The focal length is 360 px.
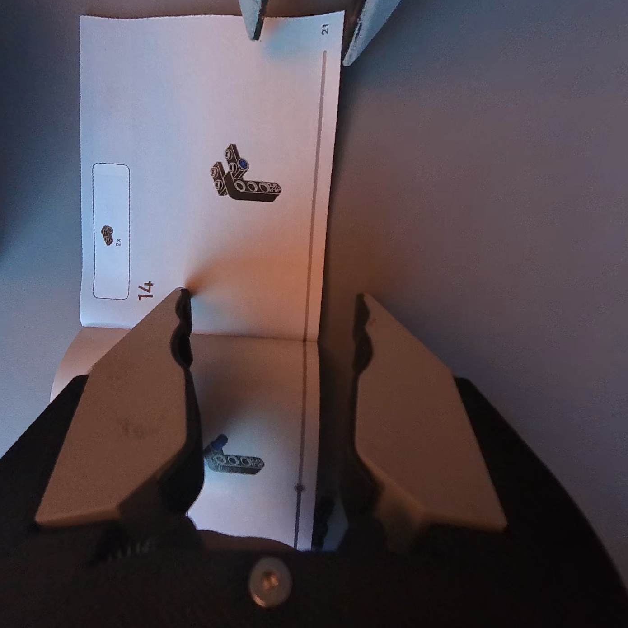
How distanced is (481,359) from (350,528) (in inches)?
4.95

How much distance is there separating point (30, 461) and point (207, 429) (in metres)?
0.068

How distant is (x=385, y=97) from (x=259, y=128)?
0.051 metres

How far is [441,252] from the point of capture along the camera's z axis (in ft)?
0.524

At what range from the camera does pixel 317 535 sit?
165 mm

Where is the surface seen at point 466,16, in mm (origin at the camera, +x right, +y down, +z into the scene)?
(57, -114, 152)

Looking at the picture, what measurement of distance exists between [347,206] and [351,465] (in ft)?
0.363

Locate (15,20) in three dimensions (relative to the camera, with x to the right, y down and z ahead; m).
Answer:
(-0.118, -0.115, 0.135)

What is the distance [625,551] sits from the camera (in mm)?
179

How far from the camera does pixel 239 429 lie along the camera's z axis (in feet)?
0.427

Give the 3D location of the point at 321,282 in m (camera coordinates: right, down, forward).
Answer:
(0.002, -0.013, 0.155)

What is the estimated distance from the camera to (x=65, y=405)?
2.95 inches

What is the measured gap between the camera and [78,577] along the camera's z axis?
4.6 cm

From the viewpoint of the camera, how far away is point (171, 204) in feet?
0.478

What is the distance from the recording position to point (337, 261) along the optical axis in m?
0.157

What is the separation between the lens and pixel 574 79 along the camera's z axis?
158mm
